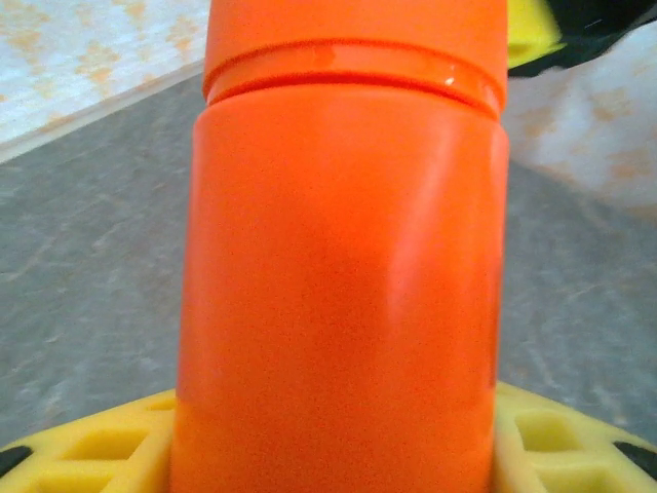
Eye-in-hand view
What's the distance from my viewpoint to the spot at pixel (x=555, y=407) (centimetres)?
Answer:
The spot at pixel (x=555, y=407) sits 6.9 cm from the camera.
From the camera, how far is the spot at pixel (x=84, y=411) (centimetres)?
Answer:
The distance between the lens and the spot at pixel (x=84, y=411) is 27.7 cm.
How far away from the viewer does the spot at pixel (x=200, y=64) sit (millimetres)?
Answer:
In this image, the depth of the spot at pixel (x=200, y=64) is roughly 621 mm.
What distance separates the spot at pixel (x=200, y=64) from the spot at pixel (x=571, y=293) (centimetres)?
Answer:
Taking depth into account, the spot at pixel (x=200, y=64) and the spot at pixel (x=571, y=293) are 59.8 cm apart.
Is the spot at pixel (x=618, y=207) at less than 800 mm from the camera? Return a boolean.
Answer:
True
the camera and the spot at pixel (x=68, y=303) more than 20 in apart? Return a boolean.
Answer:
False
